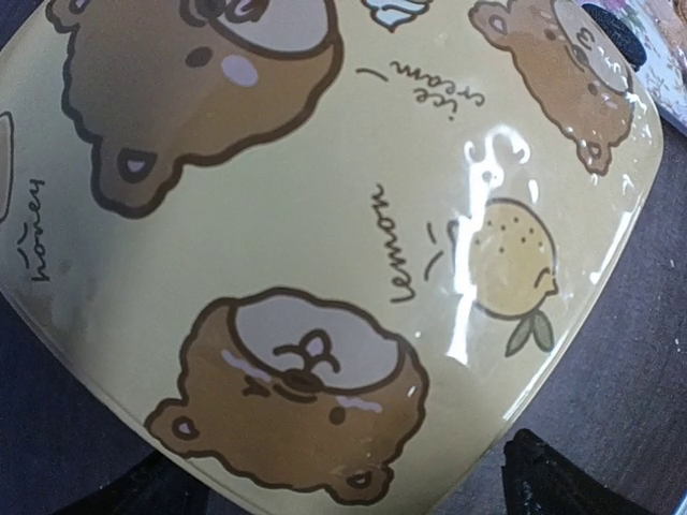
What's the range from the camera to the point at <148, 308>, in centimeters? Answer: roughly 6.8 cm
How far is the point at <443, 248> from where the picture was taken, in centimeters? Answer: roughly 7.1 cm
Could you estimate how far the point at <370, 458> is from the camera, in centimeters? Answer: roughly 7.1 cm
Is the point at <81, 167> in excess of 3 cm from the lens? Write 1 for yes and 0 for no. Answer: 1
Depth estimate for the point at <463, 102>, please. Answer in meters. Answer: roughly 0.070 m
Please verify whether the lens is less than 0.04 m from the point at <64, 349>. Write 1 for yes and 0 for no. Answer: 0
